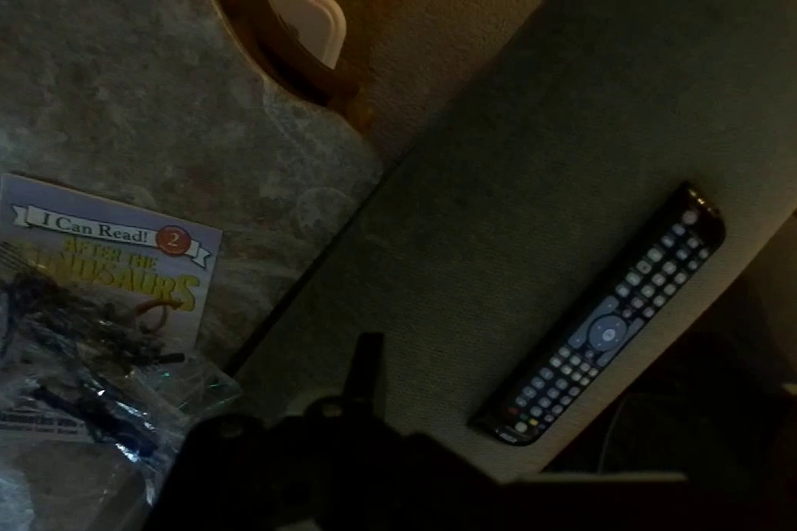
Hey, how wide's the remote?
=> 4.5 centimetres
Can you estimate how long the remote is?
=> 20.2 centimetres
